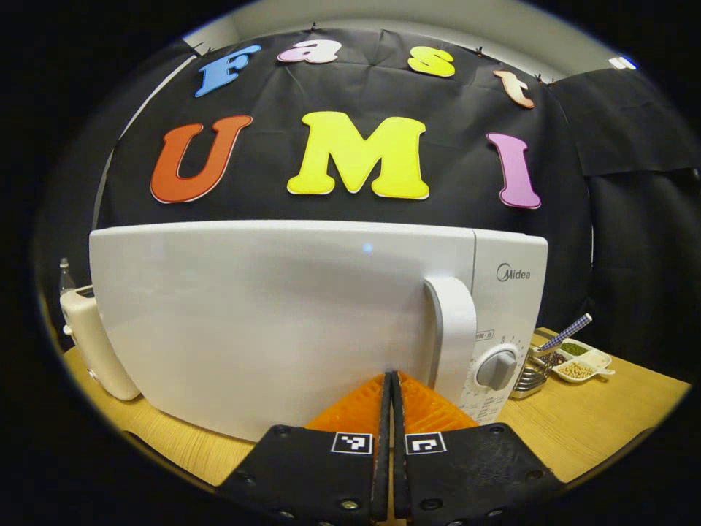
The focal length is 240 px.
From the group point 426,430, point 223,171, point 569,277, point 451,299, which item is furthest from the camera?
point 569,277

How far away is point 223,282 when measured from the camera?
4.60 inches

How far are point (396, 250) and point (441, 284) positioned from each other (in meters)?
0.031

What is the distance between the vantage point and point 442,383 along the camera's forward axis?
10.5 cm

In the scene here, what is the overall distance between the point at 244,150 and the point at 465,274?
618mm

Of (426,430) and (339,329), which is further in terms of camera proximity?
(339,329)

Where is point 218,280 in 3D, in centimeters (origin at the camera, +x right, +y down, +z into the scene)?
(-7.5, 1.1, 11.7)

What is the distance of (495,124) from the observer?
54.5 centimetres

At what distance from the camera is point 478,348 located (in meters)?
0.130

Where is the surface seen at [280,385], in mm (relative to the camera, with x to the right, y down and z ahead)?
(-49, 87, 127)

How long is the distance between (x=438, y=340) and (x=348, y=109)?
680mm

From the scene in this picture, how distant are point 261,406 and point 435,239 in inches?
6.85

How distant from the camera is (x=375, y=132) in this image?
21.06 inches

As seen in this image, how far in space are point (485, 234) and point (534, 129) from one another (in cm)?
92.2

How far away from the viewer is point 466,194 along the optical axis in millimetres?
554

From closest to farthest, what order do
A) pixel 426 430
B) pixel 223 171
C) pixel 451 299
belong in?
pixel 426 430, pixel 451 299, pixel 223 171

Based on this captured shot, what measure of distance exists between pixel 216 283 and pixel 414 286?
0.367 feet

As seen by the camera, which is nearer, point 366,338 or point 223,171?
point 366,338

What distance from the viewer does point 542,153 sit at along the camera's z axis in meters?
0.547

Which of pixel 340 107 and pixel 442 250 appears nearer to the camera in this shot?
pixel 442 250

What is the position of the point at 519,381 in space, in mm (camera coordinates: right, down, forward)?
(224, 191, 219)

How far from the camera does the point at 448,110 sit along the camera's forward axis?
1.784 feet

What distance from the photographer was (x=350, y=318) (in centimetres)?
12.3
